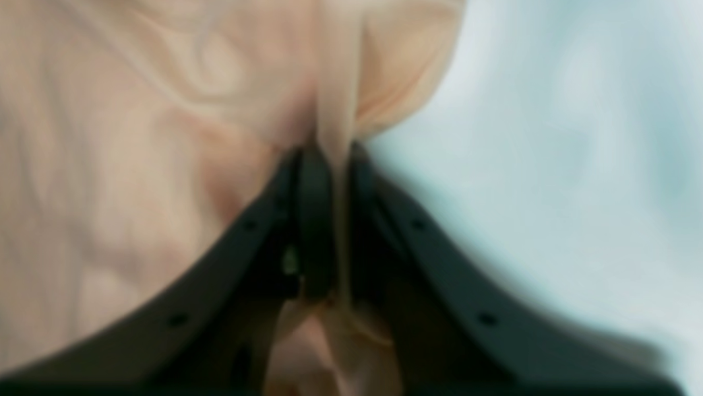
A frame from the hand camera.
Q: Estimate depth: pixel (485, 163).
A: 12.2 centimeters
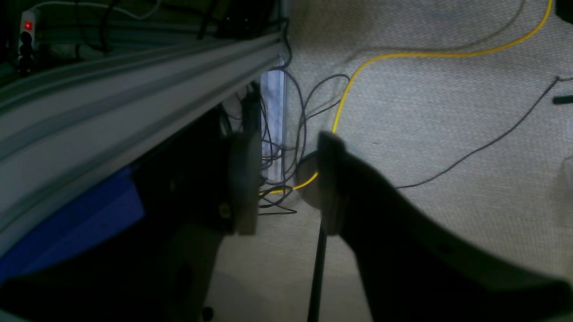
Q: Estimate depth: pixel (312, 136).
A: 70.1 centimeters
